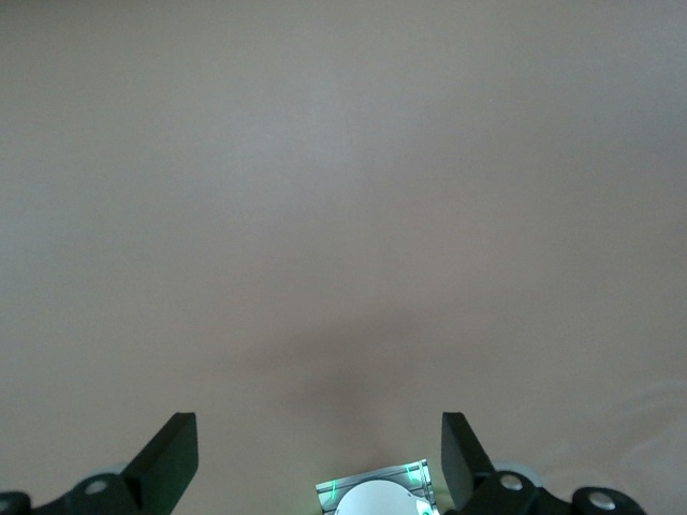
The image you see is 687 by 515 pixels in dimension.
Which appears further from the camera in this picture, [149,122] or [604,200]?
[604,200]

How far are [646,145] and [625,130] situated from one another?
0.043 m

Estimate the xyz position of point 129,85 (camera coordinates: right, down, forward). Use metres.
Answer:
(-0.320, -0.261, 0.608)

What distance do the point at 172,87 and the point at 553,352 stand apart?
728 mm

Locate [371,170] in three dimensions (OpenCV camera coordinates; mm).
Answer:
(38, -141, 636)

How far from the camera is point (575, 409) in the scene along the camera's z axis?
2.289 feet

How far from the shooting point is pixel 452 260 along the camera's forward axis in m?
0.658

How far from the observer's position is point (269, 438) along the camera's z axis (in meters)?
0.684

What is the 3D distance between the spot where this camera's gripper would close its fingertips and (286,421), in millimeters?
561

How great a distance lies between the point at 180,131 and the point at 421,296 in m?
0.446

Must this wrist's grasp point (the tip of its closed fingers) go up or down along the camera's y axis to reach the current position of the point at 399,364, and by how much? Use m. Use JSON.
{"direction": "down", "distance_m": 0.104}

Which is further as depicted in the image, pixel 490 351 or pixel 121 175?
pixel 490 351

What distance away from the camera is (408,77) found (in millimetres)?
621

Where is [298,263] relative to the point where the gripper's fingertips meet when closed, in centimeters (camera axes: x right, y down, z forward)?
(-6.4, -6.0, 48.5)

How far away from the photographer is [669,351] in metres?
0.691

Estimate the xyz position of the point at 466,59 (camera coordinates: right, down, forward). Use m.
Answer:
(0.179, -0.304, 0.621)

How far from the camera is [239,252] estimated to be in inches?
25.37

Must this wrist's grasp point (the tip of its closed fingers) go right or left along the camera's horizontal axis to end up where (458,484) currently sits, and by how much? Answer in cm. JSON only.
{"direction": "right", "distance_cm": 4.4}

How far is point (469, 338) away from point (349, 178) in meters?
0.321

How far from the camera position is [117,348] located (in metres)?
0.656

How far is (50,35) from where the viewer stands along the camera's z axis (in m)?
0.595

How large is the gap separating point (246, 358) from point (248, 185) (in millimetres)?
275

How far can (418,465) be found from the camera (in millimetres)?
700

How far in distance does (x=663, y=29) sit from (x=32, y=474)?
47.85 inches
